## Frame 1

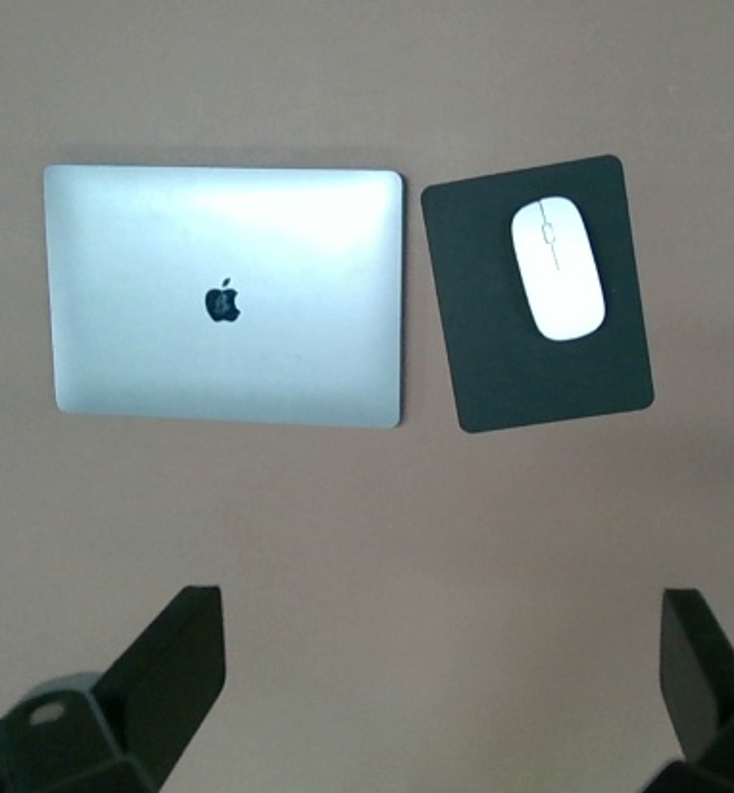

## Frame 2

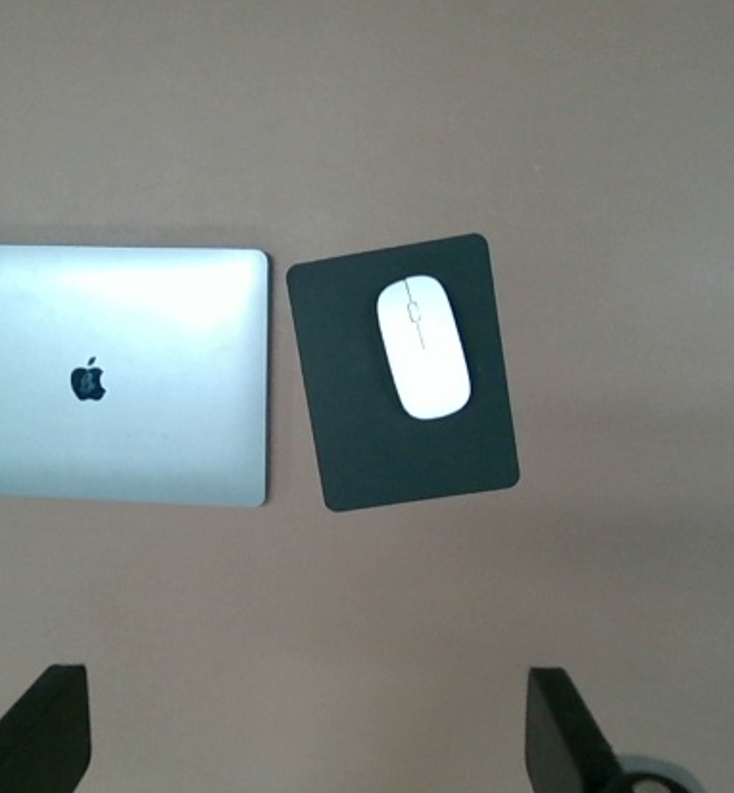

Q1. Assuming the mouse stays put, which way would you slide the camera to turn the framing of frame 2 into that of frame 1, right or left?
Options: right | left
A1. left

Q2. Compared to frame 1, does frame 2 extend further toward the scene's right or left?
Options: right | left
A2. right

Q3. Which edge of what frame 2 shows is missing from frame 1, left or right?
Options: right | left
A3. right

